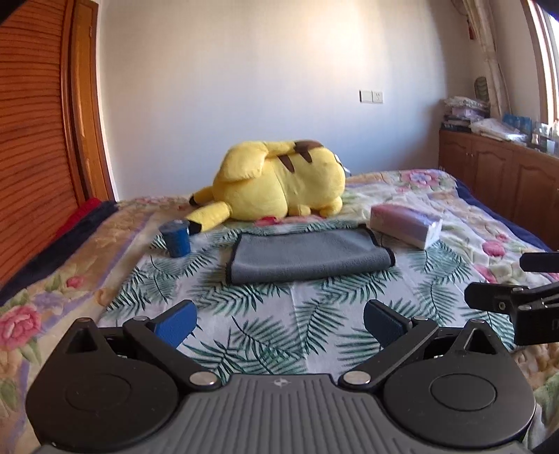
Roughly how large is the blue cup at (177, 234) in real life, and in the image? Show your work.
Real span ≈ 8.1 cm
Endpoints: (171, 220), (186, 255)
Span in pixels = √((186 - 171)² + (255 - 220)²) = 38 px
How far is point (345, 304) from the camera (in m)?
0.369
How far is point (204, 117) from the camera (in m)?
1.521
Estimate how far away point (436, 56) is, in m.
1.327
